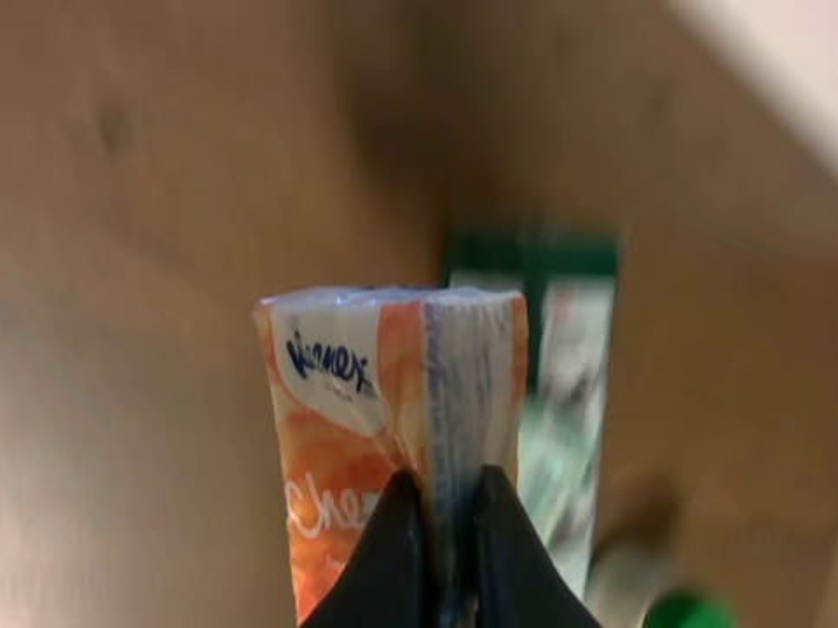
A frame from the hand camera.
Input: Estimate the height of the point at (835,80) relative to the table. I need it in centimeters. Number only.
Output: 2.2
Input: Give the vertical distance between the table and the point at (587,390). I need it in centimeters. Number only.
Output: 1.7
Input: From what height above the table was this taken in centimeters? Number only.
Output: 29.7
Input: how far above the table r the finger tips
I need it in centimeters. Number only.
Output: 21.8
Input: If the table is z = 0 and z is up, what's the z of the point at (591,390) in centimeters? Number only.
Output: 1.6
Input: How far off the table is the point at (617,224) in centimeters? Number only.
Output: 0.0
